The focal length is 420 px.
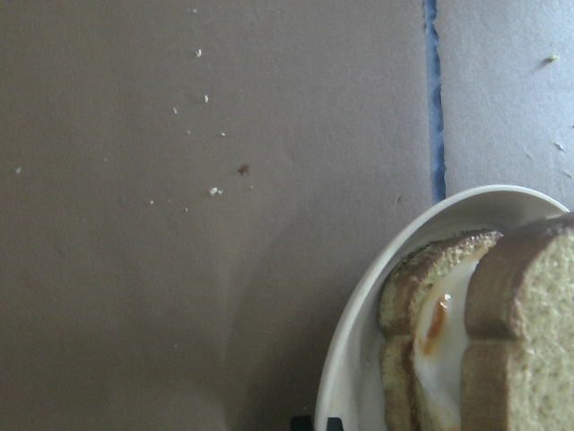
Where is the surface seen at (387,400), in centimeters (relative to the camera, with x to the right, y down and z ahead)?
(3.9, 7.0, 16.1)

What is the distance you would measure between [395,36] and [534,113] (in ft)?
0.378

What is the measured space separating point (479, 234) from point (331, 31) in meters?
0.118

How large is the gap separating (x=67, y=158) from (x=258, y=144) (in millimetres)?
75

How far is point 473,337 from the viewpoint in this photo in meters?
0.137

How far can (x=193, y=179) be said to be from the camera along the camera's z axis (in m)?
0.169

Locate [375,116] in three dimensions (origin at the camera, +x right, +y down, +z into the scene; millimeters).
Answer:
(44, -51, 211)

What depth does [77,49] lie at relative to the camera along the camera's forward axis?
0.506ft

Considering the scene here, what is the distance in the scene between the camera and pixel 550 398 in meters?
0.124

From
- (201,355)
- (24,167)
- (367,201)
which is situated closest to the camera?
(24,167)

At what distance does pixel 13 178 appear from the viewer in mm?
142

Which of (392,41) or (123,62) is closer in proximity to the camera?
(123,62)

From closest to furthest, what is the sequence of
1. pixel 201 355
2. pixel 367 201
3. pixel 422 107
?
pixel 201 355
pixel 367 201
pixel 422 107

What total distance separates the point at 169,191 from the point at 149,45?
5.9 cm

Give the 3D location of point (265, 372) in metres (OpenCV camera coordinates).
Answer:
(-0.009, 0.064, 0.174)

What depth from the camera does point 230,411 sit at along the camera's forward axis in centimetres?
16.7

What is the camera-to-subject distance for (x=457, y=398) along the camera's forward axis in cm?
13.9

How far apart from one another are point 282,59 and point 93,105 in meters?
0.084

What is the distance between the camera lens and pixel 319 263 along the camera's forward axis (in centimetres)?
19.0

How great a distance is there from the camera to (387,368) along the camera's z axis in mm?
162

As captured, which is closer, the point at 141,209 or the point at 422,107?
the point at 141,209

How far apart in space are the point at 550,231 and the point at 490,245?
0.042 m

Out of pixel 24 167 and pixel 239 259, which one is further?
pixel 239 259
